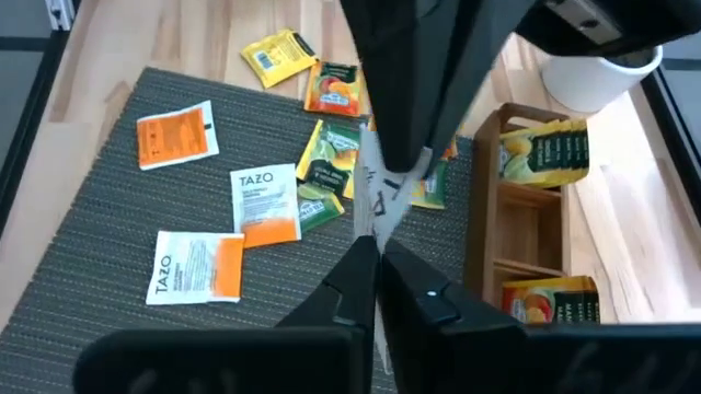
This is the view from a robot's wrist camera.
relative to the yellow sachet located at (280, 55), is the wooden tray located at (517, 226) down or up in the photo Down
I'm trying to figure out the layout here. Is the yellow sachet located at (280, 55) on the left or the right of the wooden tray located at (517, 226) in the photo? Left
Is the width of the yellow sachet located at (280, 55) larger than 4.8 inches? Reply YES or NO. NO
